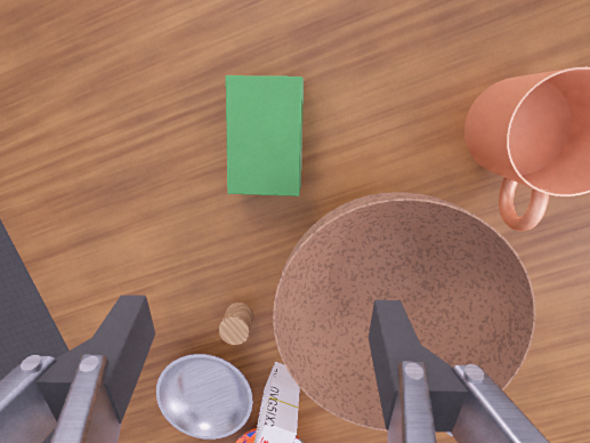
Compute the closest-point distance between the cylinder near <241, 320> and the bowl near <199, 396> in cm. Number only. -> 2.2
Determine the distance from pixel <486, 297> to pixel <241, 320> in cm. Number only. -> 19.7
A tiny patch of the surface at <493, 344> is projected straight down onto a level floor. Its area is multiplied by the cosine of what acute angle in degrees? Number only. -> 77
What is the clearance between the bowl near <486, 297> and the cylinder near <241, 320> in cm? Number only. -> 4.4
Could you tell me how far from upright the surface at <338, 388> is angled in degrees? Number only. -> 10
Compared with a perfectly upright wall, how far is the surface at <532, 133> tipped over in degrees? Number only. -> 90
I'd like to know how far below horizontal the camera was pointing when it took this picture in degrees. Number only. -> 73
